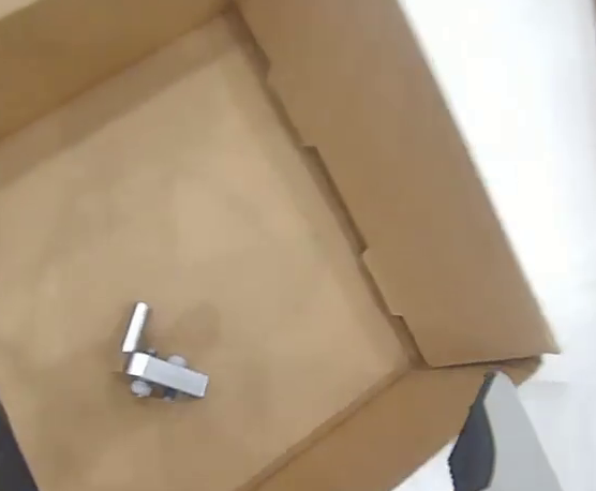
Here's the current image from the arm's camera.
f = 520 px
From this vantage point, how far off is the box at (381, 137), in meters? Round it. 0.25 m.
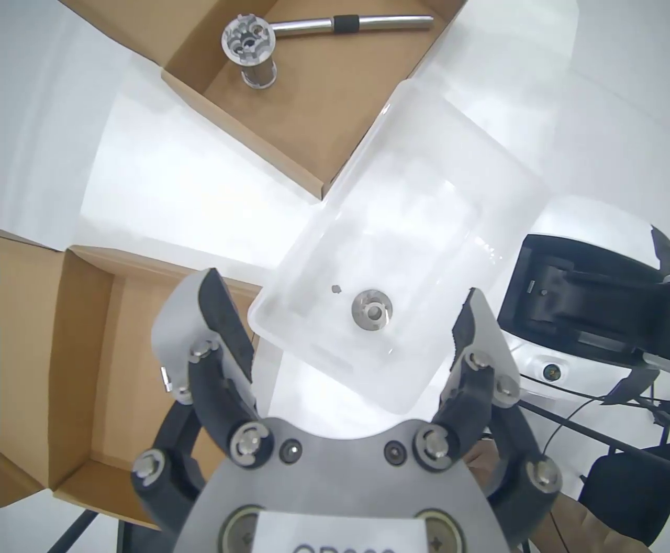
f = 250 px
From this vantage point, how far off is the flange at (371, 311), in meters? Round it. 0.34 m.
